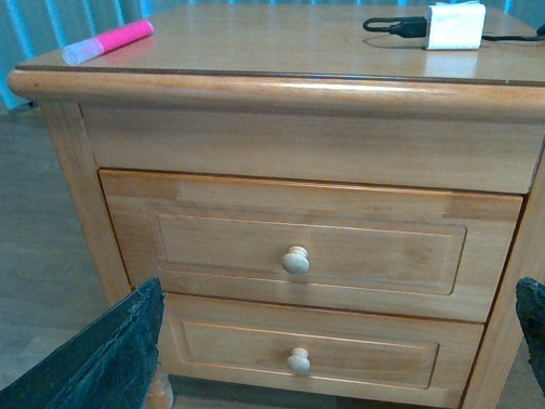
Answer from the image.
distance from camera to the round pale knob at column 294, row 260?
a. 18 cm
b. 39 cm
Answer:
b
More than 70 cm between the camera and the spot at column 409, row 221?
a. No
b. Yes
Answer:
a
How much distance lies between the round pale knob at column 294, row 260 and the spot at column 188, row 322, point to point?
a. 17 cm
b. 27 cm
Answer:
a
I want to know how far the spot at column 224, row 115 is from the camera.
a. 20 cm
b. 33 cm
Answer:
b
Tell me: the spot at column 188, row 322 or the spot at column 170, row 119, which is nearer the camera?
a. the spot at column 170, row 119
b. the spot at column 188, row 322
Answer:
a
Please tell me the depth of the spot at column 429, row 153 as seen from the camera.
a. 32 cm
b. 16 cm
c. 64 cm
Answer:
a
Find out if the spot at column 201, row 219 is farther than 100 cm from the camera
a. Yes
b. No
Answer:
b
